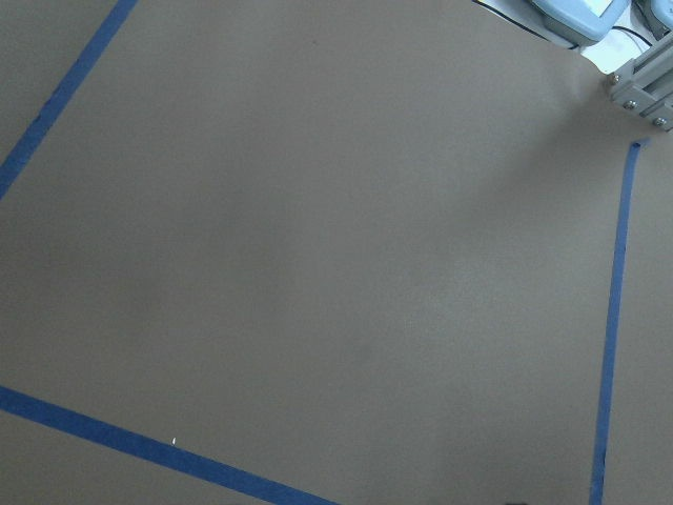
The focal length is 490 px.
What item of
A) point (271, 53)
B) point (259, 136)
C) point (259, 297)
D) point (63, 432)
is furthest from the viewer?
point (271, 53)

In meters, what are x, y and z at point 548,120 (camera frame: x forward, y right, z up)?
(0.397, 0.171, 0.109)

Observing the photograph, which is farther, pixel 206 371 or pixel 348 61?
pixel 348 61

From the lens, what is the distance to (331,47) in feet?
1.159

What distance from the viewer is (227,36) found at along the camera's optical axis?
0.331 meters

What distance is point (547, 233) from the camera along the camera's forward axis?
0.362 metres

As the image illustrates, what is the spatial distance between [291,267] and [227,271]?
38 millimetres

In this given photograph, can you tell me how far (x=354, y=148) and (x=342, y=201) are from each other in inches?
1.63

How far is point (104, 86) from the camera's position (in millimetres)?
295

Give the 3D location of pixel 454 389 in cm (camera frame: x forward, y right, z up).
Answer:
(30.3, 7.3, -8.3)

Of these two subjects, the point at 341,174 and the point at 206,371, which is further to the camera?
the point at 341,174

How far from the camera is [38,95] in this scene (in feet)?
0.924

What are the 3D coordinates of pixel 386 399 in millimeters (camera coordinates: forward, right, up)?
(289, 29, -85)

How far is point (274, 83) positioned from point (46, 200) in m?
0.158

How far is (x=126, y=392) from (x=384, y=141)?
0.226 metres

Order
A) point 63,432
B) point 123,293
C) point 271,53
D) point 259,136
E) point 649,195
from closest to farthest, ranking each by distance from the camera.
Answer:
point 63,432 < point 123,293 < point 259,136 < point 271,53 < point 649,195

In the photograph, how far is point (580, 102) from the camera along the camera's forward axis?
414 mm

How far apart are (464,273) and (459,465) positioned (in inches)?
4.75

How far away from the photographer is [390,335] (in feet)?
0.990

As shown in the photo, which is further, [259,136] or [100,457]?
[259,136]

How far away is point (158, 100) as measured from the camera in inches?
11.90

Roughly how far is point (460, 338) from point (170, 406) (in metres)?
0.178

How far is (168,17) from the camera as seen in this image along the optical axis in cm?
32.2
